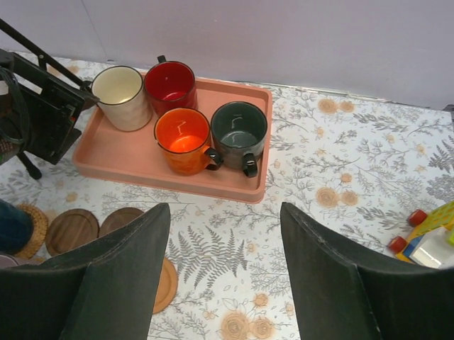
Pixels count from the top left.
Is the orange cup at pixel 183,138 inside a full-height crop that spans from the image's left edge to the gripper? yes
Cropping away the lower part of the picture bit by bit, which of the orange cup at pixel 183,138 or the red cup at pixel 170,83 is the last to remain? the red cup
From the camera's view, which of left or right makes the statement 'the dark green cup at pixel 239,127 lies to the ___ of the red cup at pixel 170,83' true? right
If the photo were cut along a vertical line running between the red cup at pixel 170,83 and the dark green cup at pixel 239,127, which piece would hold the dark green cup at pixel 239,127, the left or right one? right
